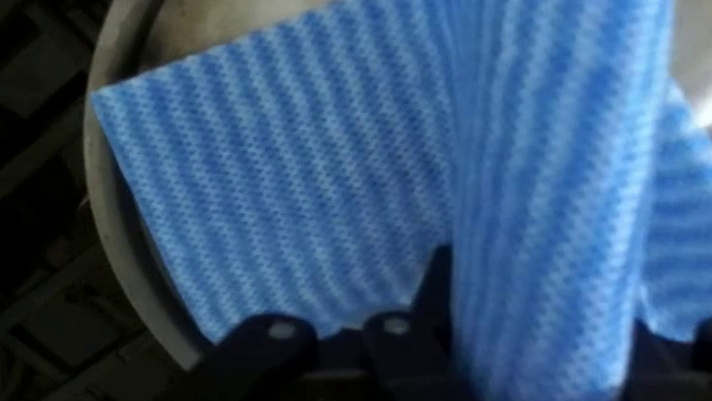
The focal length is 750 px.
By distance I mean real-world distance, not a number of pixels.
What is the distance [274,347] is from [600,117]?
0.207 ft

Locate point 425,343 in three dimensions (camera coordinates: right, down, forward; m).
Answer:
(0.011, 0.023, 0.122)

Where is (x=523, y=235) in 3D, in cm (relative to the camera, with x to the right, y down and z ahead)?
(2.7, 0.6, 12.5)

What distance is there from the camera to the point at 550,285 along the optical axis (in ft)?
0.397

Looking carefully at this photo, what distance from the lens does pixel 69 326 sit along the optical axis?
1.260 feet

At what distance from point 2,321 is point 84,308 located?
3.9cm

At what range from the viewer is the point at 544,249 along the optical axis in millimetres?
122

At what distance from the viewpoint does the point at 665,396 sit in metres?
0.102

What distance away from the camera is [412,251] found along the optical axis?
0.178 m

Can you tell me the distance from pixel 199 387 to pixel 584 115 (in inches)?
2.88

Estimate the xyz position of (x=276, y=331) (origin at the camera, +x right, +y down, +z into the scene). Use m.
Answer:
(-0.013, 0.021, 0.122)

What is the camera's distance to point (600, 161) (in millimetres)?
120

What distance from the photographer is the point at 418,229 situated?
6.90 inches

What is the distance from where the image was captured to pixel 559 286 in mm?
120

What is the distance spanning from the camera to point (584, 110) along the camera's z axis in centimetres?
12.2
